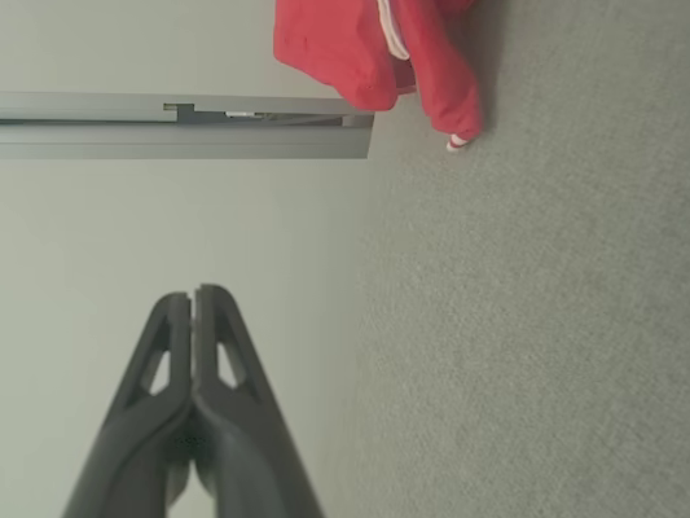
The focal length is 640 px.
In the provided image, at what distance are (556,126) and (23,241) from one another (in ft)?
2.03

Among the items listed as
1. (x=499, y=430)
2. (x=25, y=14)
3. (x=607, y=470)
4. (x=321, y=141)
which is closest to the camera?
(x=607, y=470)

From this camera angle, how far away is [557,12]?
24.7cm

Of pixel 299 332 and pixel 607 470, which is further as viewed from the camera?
pixel 299 332

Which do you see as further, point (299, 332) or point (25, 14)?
point (299, 332)

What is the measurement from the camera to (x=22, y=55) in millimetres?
611

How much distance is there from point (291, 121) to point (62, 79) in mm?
259

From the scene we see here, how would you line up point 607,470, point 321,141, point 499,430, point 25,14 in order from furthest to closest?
point 321,141 → point 25,14 → point 499,430 → point 607,470

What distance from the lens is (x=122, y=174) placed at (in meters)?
0.70

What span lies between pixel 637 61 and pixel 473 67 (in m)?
0.10

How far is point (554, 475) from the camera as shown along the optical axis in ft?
0.78

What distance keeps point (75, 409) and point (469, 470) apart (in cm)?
66.1

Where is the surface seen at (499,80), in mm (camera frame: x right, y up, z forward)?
(60, 72, 280)

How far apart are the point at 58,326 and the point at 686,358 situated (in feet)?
2.33

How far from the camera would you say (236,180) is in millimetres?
736

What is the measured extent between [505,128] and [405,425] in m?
0.17

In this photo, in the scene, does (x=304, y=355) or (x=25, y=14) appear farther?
(x=304, y=355)

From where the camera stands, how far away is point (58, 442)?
2.659ft

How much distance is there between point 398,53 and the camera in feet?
0.93

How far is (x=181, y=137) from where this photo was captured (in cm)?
70.2

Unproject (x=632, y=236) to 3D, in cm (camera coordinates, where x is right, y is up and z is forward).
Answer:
(8.2, 0.7, 21.1)

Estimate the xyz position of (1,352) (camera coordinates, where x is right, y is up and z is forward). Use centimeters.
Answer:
(-43.1, -12.1, 74.0)

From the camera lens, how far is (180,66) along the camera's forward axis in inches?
26.50
